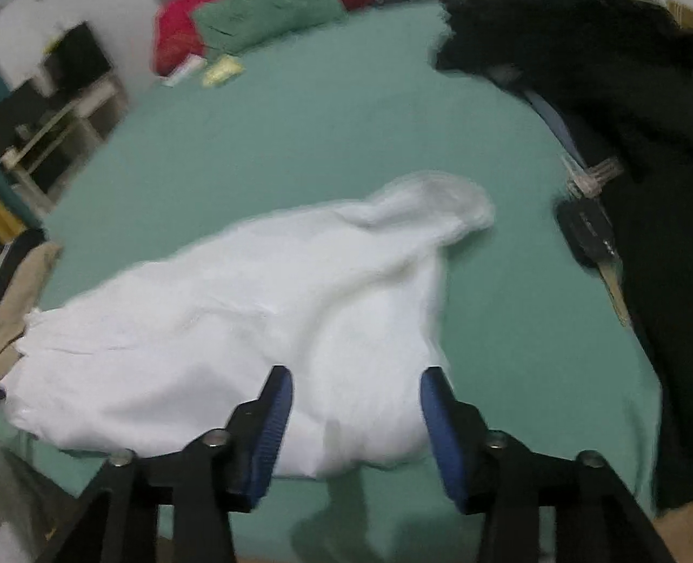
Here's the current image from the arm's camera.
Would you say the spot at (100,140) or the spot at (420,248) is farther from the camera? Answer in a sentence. The farther one is the spot at (100,140).
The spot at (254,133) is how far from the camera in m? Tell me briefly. 0.448 m from the camera.
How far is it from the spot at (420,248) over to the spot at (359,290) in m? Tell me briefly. Somewhere around 0.049 m.
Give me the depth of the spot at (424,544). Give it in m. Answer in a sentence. It's about 0.129 m away.
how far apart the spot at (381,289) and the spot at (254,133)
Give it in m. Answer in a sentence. I get 0.362 m.
